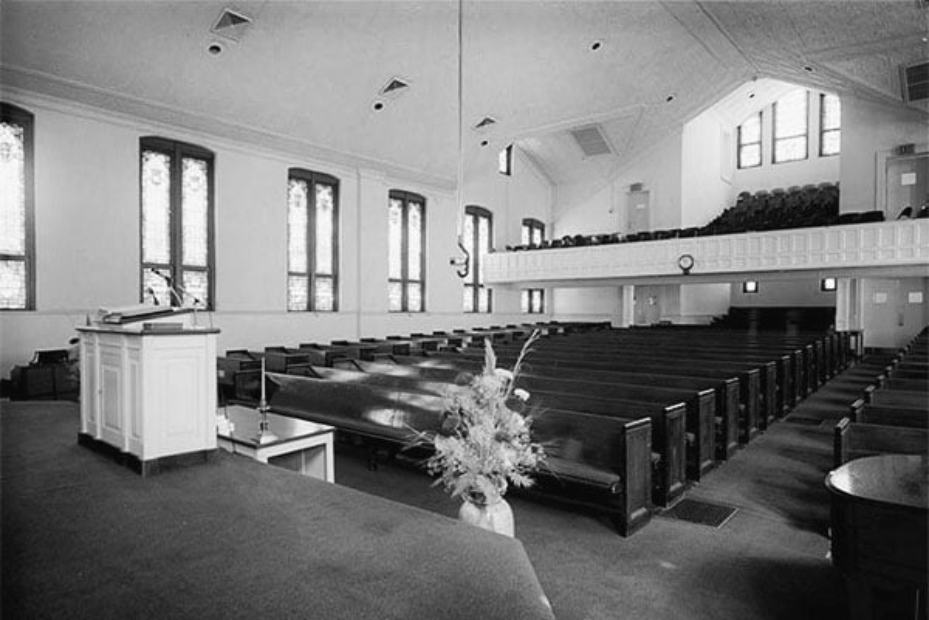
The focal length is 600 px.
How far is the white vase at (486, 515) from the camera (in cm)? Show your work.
Opposite edges: (458, 507), (515, 524)
Real size ≈ 29.3 cm
Size in the image = √((515 - 458)² + (524 - 507)²) = 59 px
Distance from the camera = focal length × real size / size in the image = 600 × 29.3 / 59 = 298.0 cm
